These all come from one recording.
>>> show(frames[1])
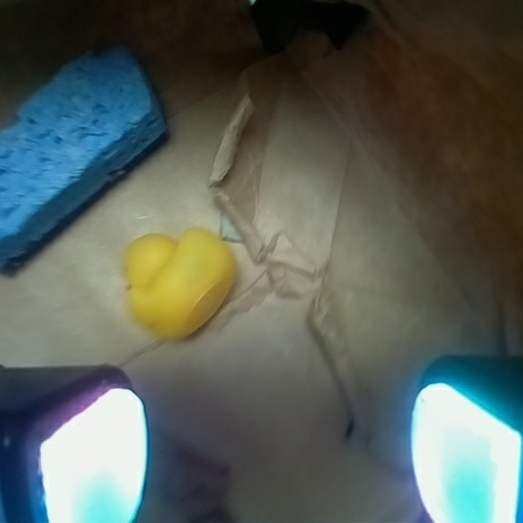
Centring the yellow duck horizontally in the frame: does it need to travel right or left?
Right
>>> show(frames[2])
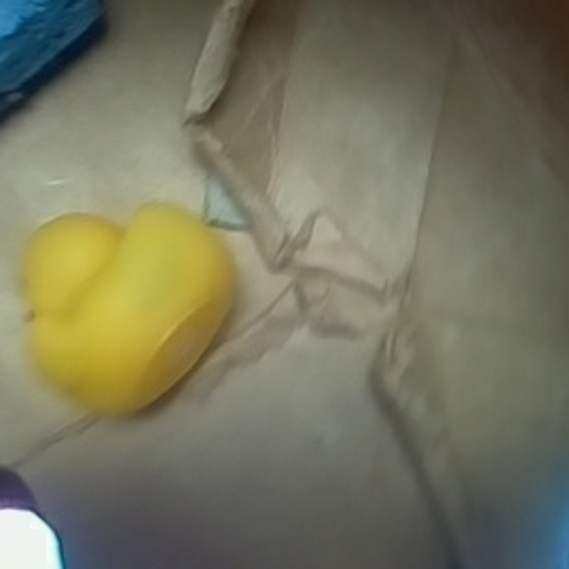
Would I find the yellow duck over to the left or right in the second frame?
Left
